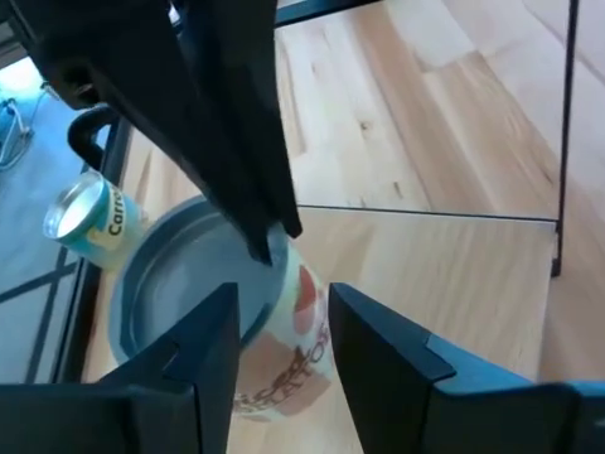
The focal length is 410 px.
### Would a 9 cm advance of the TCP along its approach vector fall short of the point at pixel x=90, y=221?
Yes.

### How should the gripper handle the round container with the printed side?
Grip it gently around its sides and keep it level so that it doesn't tip or get crushed.

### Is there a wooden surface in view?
Yes, there is.

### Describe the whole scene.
Dark gripper fingers surround a round container with a grey top and a printed side, above a light wooden surface. A smaller teal container with a pale label stands off to the left, near a black handle-like loop. A thin dark frame and a grey floor are also visible.

